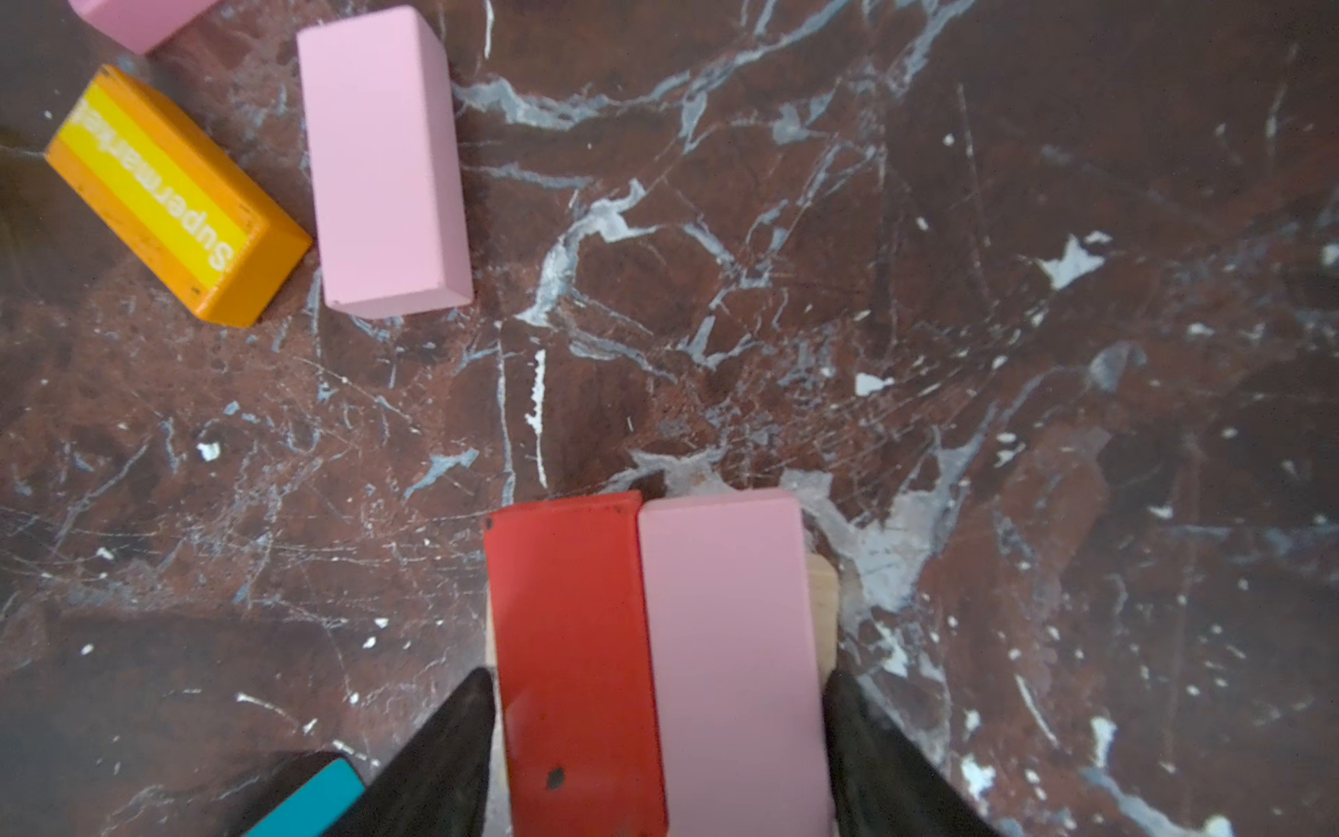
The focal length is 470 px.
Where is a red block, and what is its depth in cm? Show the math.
Position in the image: (565, 559)
Opposite edges: (499, 676), (650, 664)
Apparent size = √((650 − 499)² + (676 − 664)²) = 151 px
Actual size ≈ 2.8 cm
Depth = focal length × actual size / apparent size = 470 × 2.8 / 151 = 8.7 cm
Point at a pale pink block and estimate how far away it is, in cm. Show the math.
Position in the image: (722, 547)
Opposite edges: (653, 678), (815, 660)
Apparent size = √((815 − 653)² + (678 − 660)²) = 163 px
Actual size ≈ 2.9 cm
Depth = focal length × actual size / apparent size = 470 × 2.9 / 163 = 8.4 cm
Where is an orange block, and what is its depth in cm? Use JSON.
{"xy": [150, 172], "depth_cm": 11.3}
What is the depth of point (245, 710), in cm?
12.7
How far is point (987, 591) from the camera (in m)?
0.108
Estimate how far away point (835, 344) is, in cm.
11.1
